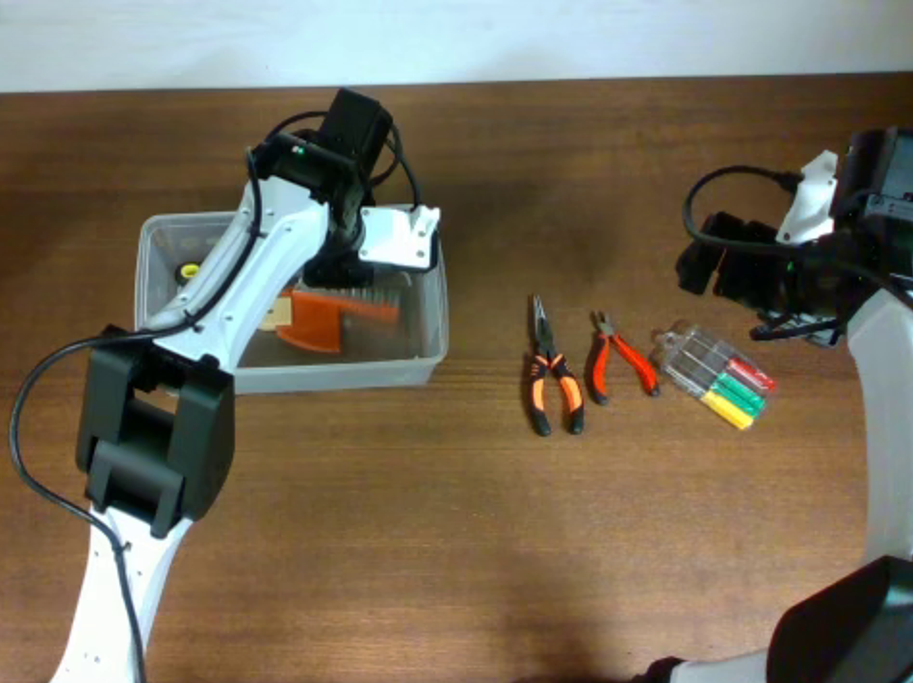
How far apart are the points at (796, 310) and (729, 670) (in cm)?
27.1
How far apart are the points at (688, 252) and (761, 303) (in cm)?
9.1
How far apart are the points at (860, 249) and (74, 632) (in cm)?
59.0
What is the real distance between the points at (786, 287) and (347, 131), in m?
0.36
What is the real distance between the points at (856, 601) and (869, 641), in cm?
2.0
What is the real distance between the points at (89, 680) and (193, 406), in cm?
25.4
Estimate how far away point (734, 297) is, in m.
0.70
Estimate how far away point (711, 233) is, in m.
0.72
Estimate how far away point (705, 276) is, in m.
0.73
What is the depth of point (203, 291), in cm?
58.7
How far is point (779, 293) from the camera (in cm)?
67.4
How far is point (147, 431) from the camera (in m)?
0.58
